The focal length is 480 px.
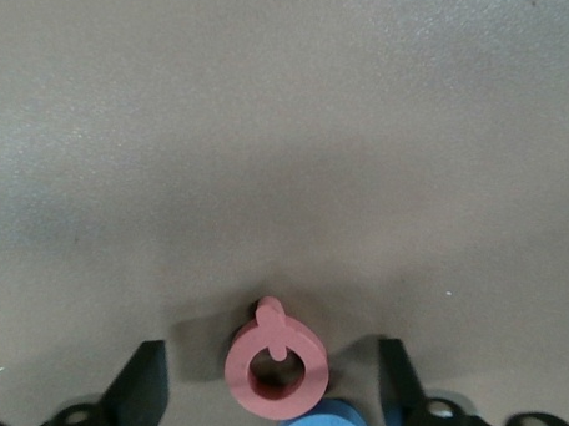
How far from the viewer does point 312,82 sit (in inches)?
5.52

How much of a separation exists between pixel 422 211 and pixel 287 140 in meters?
0.046

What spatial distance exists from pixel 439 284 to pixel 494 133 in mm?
49

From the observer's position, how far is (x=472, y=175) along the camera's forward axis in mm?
142

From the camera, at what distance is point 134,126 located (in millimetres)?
148

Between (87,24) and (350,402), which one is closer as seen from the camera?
(87,24)

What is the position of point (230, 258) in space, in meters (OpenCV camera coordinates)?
(-0.017, 0.014, 0.155)

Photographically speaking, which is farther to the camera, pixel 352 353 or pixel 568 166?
pixel 352 353

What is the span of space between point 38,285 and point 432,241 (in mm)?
129

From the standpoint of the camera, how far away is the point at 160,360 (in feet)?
0.499

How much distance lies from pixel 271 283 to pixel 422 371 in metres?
0.057

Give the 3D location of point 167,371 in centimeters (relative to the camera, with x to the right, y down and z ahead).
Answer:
(-3.8, 5.2, 16.3)

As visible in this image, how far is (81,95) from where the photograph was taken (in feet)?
0.484

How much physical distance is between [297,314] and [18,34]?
0.122 m

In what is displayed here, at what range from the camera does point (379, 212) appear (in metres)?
0.147

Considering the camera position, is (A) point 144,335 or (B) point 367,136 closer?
(B) point 367,136

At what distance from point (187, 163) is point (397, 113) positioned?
0.214 feet

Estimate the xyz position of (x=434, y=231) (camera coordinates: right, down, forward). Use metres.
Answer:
(0.046, 0.005, 0.147)

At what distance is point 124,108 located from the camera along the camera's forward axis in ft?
0.483

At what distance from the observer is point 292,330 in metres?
0.151

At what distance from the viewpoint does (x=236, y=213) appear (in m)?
0.152
